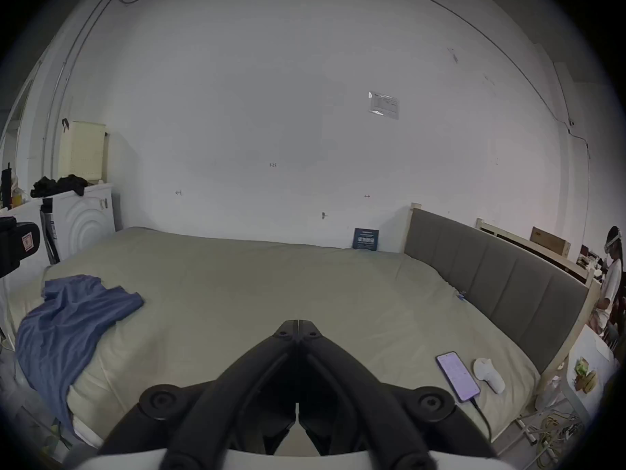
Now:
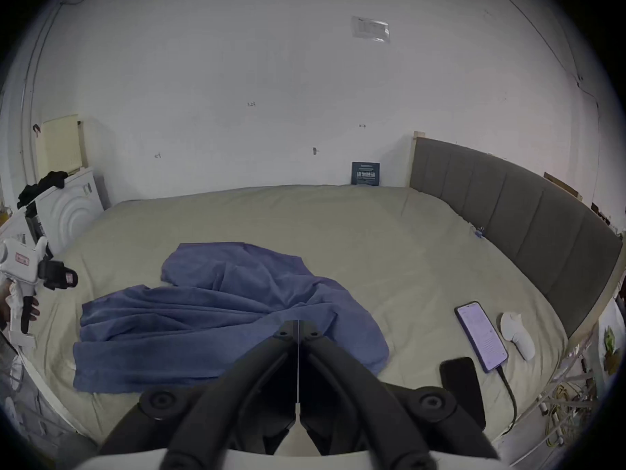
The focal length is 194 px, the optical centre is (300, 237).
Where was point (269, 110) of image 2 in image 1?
[288, 174]
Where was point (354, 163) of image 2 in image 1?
[356, 229]
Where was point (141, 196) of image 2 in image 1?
[154, 226]
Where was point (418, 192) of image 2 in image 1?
[411, 258]
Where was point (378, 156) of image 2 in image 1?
[378, 224]
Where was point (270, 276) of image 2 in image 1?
hidden
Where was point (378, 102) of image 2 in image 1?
[382, 175]
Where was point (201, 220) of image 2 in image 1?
[221, 267]
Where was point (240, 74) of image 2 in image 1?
[267, 134]
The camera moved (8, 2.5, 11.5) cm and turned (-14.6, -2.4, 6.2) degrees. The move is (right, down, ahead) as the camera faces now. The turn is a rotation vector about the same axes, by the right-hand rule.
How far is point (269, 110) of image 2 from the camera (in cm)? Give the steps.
Same point in image 1: (288, 174)
Lens distortion: too large to triangulate
Depth by eye ≈ 87.8 cm
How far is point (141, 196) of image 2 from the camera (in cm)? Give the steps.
Same point in image 1: (154, 226)
Lens distortion: too large to triangulate
Depth by eye ≈ 104.7 cm
